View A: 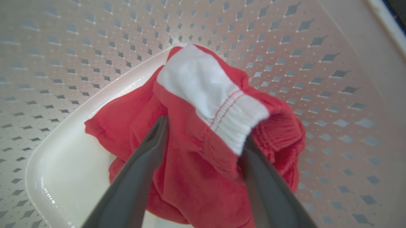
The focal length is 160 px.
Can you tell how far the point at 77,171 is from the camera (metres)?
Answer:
0.170 m
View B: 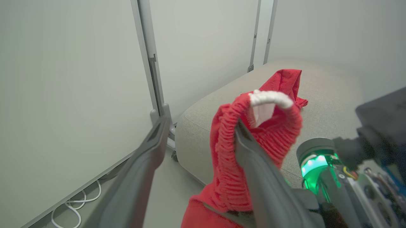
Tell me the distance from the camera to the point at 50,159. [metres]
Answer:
0.491 m
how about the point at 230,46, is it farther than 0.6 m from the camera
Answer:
yes
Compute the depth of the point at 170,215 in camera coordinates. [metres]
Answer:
0.578 m
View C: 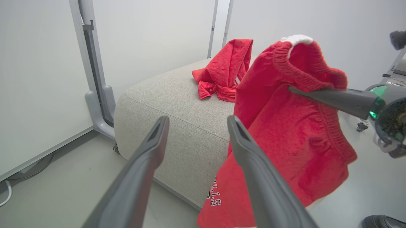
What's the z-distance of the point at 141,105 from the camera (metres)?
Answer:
0.410 m
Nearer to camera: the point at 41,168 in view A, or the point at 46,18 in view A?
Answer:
the point at 46,18 in view A
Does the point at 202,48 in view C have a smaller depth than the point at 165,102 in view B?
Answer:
no
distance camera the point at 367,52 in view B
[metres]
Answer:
0.947 m
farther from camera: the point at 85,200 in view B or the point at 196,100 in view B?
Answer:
the point at 196,100 in view B
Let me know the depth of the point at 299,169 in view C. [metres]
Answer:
0.177 m
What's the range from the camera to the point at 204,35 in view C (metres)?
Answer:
1.320 m
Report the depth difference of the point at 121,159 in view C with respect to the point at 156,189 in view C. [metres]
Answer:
0.088 m
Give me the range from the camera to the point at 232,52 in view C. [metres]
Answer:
0.397 m
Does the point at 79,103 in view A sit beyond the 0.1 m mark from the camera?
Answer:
yes
